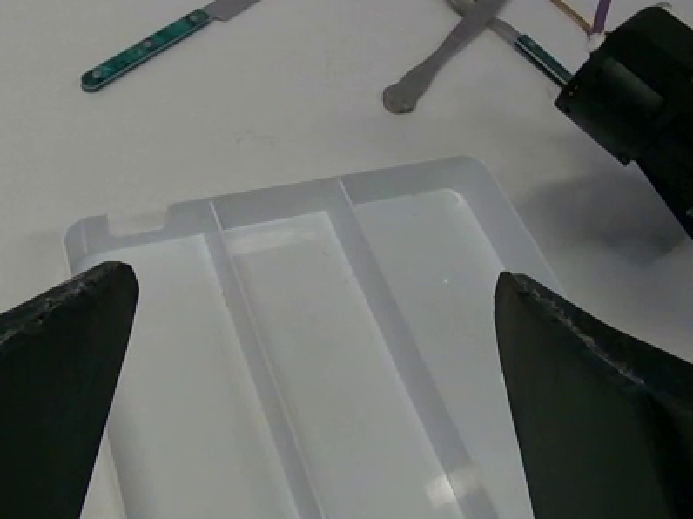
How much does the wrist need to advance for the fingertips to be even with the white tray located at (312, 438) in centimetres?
5
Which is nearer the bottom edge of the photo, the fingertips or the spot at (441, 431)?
the spot at (441, 431)
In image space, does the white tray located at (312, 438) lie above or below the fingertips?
below
